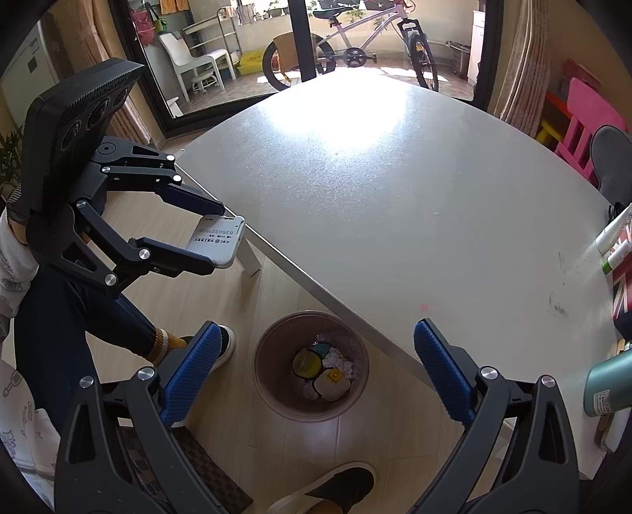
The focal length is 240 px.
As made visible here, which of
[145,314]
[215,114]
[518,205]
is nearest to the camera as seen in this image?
[518,205]

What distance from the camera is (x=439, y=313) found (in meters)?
0.184

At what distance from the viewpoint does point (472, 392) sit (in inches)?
2.37

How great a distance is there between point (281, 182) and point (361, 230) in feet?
0.406

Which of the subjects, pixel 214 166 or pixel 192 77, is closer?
pixel 214 166

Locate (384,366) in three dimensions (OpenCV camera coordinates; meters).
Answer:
(0.176, 0.284, 0.564)

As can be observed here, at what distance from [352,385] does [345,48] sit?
1.773m

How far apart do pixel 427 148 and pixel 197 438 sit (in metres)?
0.869

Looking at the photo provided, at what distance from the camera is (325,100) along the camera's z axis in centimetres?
42.4

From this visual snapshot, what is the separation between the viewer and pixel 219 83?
5.960 ft

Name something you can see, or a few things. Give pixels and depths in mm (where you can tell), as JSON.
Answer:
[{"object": "bicycle", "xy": [348, 48], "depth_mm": 1118}, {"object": "clear capsule", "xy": [310, 390]}, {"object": "bin", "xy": [311, 366], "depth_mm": 561}]

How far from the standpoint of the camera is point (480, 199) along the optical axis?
24.4 cm

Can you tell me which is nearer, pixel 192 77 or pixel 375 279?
pixel 375 279

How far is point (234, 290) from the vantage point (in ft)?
2.395

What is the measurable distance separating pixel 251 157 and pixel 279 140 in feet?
0.182

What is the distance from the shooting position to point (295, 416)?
354 mm

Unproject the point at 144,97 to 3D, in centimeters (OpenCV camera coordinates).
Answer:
(-120.4, -111.4, 110.8)

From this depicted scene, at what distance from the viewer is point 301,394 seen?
1.747 feet
